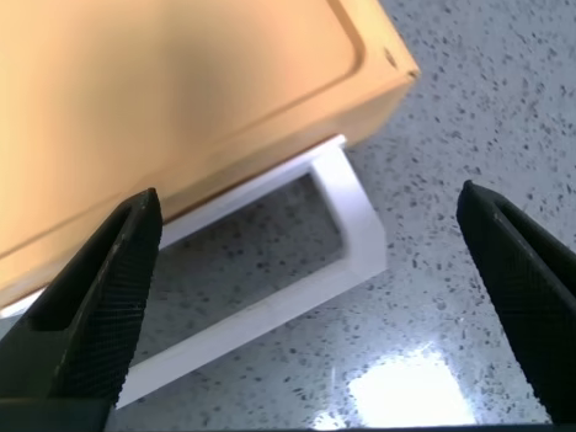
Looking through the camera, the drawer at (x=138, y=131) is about 13.8 cm away.
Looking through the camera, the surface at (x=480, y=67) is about 21.1 cm away.
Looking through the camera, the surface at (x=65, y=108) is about 14.0 cm away.
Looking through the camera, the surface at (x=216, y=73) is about 14.0 cm away.
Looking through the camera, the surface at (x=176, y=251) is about 20.3 cm away.
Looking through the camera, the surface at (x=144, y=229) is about 10.3 cm away.
